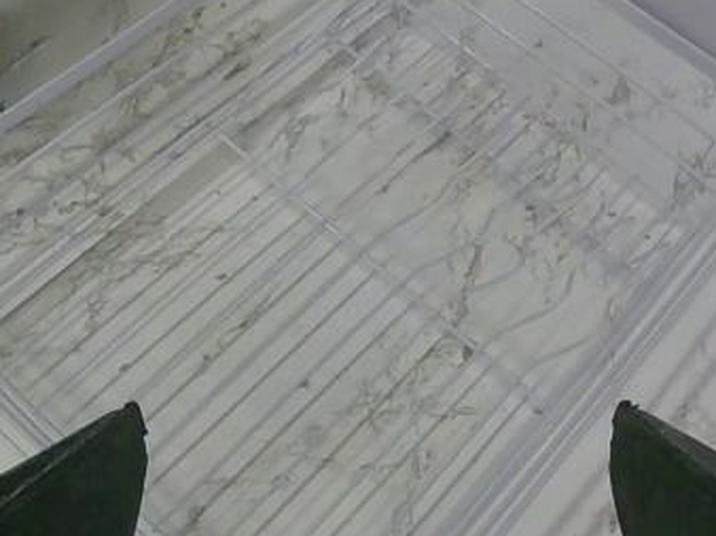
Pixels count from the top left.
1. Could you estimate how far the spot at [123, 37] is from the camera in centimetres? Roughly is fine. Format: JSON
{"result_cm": 58}
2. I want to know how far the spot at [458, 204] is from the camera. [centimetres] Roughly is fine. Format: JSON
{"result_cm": 54}
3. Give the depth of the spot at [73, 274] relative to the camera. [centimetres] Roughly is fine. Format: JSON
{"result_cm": 50}
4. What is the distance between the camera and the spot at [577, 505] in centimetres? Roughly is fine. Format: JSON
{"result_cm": 46}
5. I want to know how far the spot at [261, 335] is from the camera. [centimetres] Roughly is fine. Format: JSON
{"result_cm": 49}
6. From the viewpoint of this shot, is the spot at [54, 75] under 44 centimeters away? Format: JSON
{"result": false}
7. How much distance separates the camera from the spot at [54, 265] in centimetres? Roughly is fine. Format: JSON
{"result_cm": 50}
